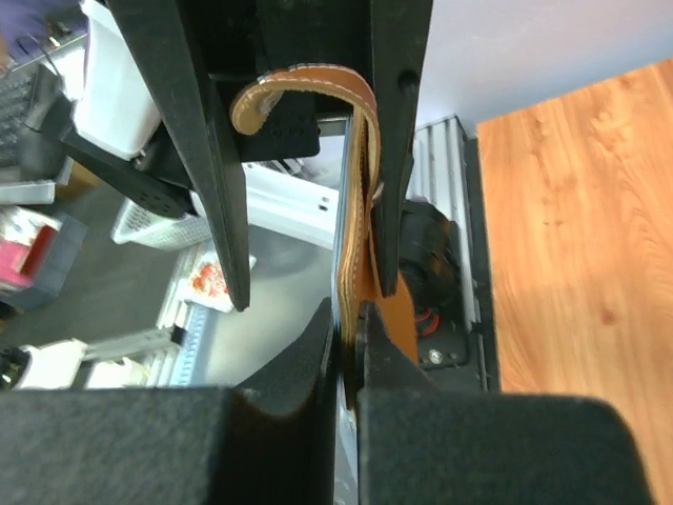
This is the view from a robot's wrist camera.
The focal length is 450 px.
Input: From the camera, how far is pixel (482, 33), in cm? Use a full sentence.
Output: The estimated depth of pixel (482, 33) from the camera is 59.2 cm.
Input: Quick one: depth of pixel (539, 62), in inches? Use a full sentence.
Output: From where the picture was taken, pixel (539, 62) is about 24.1 in away.
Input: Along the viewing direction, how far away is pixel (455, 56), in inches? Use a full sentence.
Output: Pixel (455, 56) appears at a camera distance of 24.7 in.
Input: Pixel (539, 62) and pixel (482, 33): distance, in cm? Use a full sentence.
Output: The direct distance between pixel (539, 62) and pixel (482, 33) works out to 9.6 cm.
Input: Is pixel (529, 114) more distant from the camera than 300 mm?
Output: Yep.
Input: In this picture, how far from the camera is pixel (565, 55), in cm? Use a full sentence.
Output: Along the camera's viewing axis, pixel (565, 55) is 59.8 cm out.
